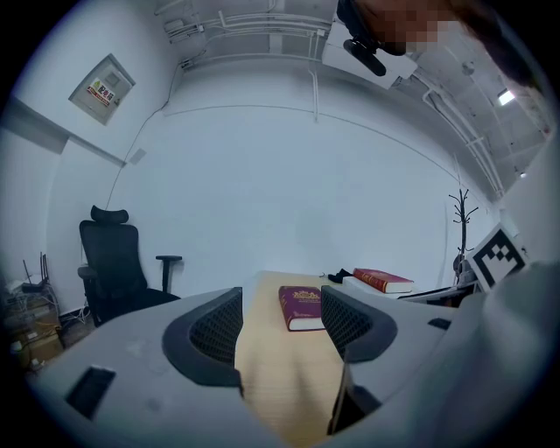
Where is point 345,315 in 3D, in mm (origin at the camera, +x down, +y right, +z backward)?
(53, 36, -63)

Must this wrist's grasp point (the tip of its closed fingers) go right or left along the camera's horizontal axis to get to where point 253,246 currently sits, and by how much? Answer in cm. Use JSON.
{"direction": "left", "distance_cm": 20.3}

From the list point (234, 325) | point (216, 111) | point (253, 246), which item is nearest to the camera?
point (234, 325)

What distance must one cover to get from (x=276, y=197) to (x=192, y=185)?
0.647 m

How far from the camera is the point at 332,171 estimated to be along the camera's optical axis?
0.923m

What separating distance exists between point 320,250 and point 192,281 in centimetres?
94.2

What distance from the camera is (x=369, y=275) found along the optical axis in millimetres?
537

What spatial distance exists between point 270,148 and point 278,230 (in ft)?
2.026

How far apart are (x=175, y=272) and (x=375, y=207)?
1.627 metres

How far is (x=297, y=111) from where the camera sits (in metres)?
0.956

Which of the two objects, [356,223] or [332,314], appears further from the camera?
[356,223]

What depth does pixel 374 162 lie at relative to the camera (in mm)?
954

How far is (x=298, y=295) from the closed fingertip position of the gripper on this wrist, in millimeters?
378

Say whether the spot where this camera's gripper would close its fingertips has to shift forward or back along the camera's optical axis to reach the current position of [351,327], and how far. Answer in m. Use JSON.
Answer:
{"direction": "back", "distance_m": 0.054}

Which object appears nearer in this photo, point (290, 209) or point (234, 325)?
point (234, 325)

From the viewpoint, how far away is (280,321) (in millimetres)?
326

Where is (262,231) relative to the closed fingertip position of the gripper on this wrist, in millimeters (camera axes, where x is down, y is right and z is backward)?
(-1, -140, -754)

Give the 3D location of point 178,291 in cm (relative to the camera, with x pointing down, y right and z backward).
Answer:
(52.4, -79.4, -79.0)

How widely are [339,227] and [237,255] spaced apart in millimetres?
725

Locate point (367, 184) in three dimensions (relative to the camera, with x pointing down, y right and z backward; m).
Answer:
(-0.315, 0.673, -0.932)

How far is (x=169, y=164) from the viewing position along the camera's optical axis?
863 mm

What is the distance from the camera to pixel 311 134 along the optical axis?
94.1cm

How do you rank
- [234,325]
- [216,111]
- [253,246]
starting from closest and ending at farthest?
[234,325] < [253,246] < [216,111]

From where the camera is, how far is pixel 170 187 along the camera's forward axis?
84.8 centimetres

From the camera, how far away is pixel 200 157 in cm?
88.1

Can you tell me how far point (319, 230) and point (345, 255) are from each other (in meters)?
0.267

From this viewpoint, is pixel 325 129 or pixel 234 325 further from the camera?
pixel 325 129
